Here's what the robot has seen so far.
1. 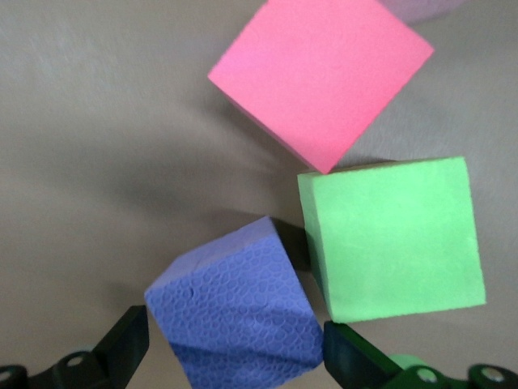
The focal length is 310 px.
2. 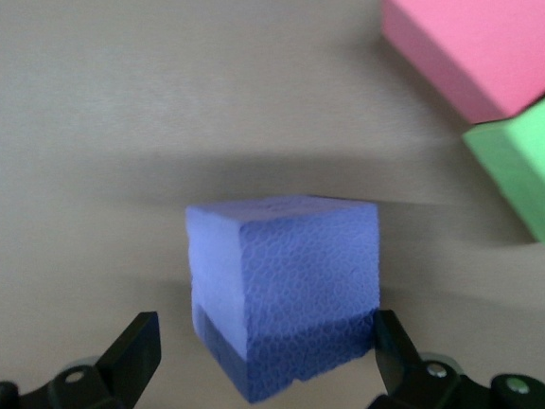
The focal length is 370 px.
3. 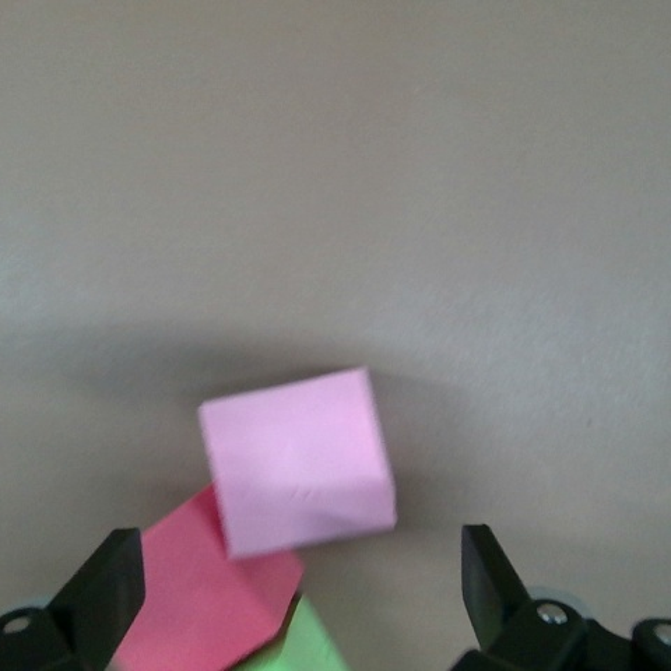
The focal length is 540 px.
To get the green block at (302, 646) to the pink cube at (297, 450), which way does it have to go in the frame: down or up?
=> Up
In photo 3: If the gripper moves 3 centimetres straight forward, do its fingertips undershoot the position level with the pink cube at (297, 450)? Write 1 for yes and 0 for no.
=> 1
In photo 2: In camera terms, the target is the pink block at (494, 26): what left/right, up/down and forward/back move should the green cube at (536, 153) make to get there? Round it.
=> 1 centimetre to the left, 4 centimetres up, 0 centimetres forward
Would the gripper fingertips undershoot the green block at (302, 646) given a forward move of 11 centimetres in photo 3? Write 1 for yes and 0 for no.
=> 0
